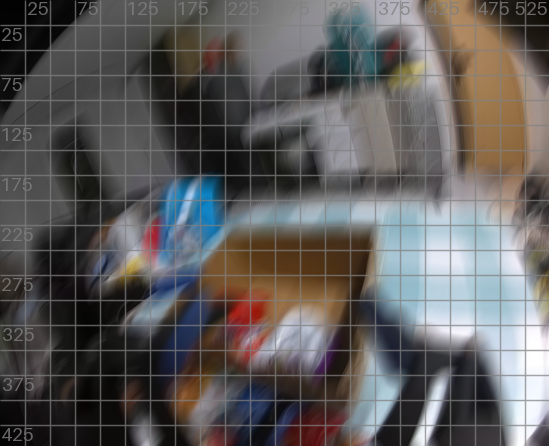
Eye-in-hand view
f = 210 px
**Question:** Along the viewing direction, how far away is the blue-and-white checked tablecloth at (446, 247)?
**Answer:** Roughly 28.1 centimeters

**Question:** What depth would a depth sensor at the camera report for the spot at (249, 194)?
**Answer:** Roughly 243.1 centimeters

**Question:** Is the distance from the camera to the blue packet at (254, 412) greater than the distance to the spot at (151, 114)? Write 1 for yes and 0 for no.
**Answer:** 0

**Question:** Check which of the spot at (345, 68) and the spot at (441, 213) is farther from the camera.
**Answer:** The spot at (345, 68)

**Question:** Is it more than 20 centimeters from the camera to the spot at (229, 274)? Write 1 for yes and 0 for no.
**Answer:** 1

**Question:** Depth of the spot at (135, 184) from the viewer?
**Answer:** Roughly 287.5 centimeters

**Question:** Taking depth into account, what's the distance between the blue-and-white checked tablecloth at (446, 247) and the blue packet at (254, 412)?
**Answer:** Roughly 36.2 centimeters

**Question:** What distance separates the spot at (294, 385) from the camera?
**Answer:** Roughly 11.1 centimeters

